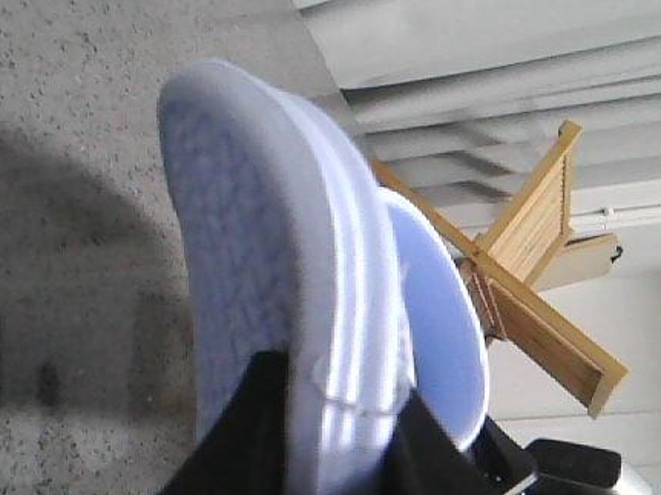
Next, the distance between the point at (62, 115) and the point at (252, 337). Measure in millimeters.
224 millimetres

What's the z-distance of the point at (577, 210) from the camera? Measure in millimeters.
1340 millimetres

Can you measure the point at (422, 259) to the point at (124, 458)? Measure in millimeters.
188 millimetres

